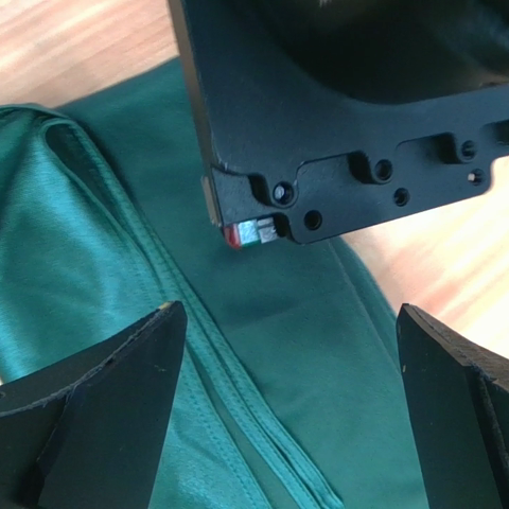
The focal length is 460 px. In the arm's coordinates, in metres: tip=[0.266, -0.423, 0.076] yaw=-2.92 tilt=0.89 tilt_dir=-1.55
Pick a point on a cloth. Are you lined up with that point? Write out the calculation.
Cloth: at (42, 200)
Going straight down, the gripper lands at: (258, 297)
Error right in the image ≈ -0.089 m
Error up in the image ≈ 0.039 m
Image right, in the arm's axes = (cos(yaw), sin(yaw)) = (cos(-2.92), sin(-2.92)) = (-0.976, -0.220)
Image up, in the arm's axes = (-sin(yaw), cos(yaw)) = (0.220, -0.976)
Move = error right × image right + error up × image up = -0.089 × (-0.976, -0.220) + 0.039 × (0.220, -0.976) = (0.095, -0.018) m
New position = tip + move = (0.266, -0.423) + (0.095, -0.018) = (0.361, -0.441) m
Distance to move = √(0.095² + (-0.018)²) = 0.097 m
Lined up (within 0.02 m)? 0.097 ≥ 0.02, so no
